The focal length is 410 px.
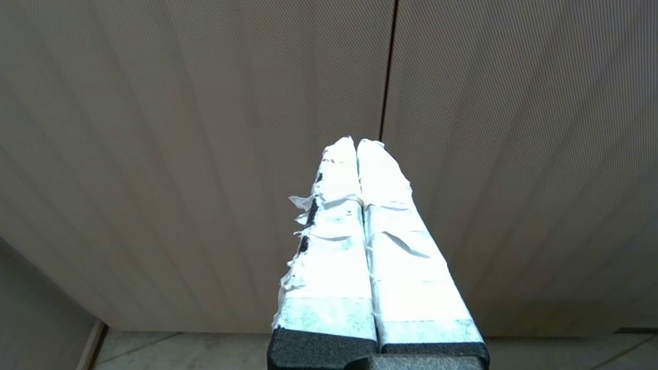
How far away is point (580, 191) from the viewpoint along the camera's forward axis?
372 millimetres

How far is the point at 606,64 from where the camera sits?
26.8 cm

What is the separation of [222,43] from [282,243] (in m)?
0.249

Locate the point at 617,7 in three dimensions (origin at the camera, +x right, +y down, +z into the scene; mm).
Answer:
(168, -104, 237)

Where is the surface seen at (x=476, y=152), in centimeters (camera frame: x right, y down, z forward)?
(12.0, -2.6, 33.4)

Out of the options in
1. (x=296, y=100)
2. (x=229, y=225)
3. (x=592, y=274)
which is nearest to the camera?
(x=296, y=100)

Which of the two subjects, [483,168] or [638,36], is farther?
[483,168]

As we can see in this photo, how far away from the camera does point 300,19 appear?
246 mm

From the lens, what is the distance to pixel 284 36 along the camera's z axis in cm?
25.4

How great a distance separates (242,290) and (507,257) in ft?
1.114

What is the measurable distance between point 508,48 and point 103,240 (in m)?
0.450

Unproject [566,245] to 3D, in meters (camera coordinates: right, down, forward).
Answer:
(0.257, 0.066, 0.446)

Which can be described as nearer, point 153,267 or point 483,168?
point 483,168

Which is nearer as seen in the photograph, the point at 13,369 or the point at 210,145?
the point at 210,145

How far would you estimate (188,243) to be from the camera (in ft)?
1.504

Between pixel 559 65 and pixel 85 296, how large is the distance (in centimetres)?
65.5

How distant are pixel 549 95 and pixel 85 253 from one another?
0.514 metres

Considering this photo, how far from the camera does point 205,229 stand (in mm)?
436

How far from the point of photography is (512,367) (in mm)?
701

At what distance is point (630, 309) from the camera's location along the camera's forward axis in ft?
1.895

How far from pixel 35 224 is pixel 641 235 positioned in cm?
65.2

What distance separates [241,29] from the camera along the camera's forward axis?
0.251 metres

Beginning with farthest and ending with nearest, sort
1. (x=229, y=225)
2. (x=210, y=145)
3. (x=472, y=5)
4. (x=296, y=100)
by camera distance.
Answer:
(x=229, y=225), (x=210, y=145), (x=296, y=100), (x=472, y=5)
